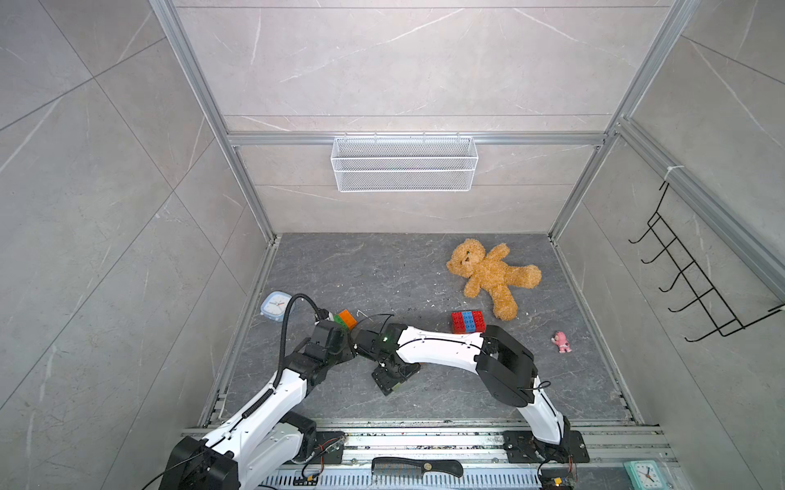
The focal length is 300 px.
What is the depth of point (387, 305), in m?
1.023
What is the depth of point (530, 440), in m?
0.760
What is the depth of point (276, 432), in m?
0.610
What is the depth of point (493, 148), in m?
0.988
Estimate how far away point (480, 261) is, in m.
1.033
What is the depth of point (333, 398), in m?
0.830
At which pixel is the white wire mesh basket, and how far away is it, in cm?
(445, 167), 90.0 cm
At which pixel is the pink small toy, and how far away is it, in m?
(559, 338), 0.917 m
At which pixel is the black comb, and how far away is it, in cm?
(382, 464), 72.7 cm
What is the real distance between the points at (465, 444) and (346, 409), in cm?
32.6
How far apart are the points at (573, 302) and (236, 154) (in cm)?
124.1
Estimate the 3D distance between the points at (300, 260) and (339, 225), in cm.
21.5
